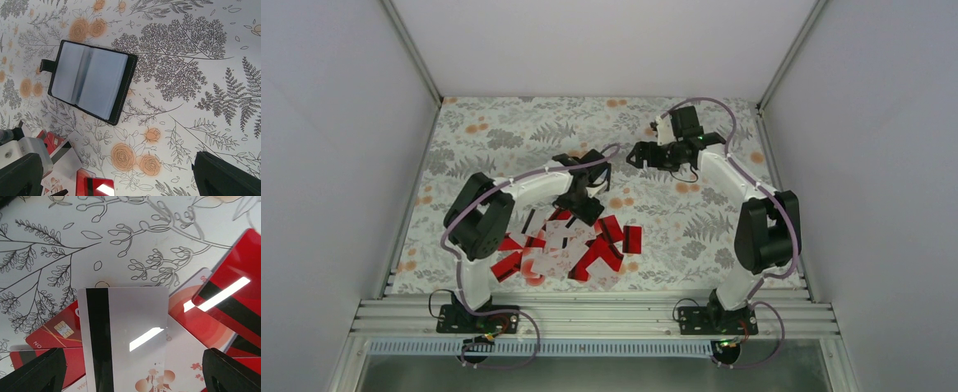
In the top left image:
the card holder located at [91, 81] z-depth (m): 0.267
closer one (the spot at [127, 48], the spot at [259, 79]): spot at [259, 79]
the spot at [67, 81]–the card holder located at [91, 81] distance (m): 0.049
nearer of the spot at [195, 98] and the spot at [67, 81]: spot at [195, 98]
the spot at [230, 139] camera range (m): 0.194
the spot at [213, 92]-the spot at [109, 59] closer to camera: spot at [213, 92]
